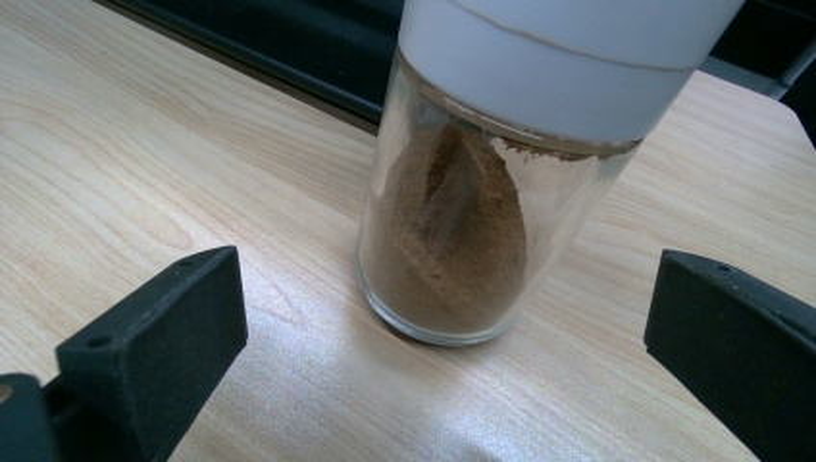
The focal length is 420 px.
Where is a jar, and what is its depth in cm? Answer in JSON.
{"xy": [526, 104], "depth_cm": 7.1}
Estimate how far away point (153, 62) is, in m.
0.22
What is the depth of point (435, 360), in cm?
13.2
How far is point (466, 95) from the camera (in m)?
0.07
